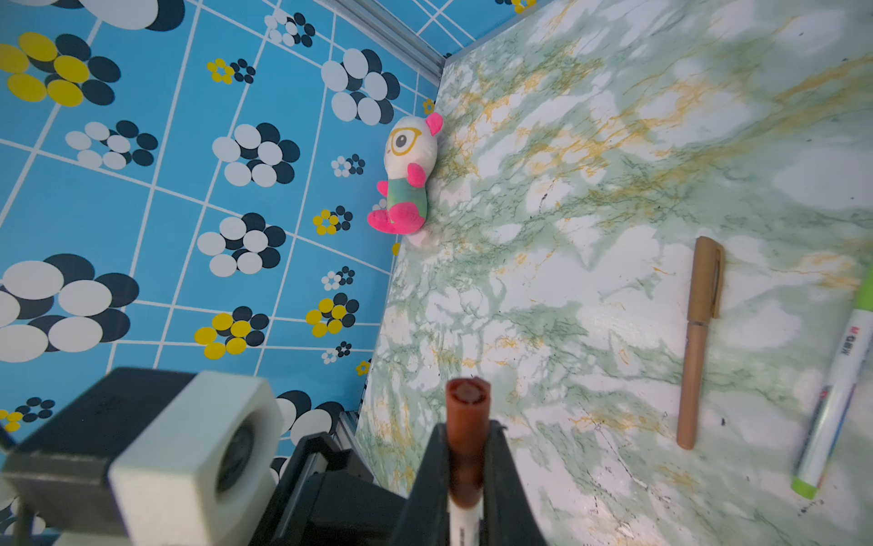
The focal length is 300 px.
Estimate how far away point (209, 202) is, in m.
0.474
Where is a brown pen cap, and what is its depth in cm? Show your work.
Location: (707, 270)
Endpoints: (702, 323), (711, 239)
Size in the image = √((711 − 702)² + (323 − 239)²) = 84 px
Real size ≈ 5.6 cm
Depth = focal length × real size / size in the image = 300 × 5.6 / 84 = 20.0 cm
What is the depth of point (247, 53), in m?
0.474
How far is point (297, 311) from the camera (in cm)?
57.6
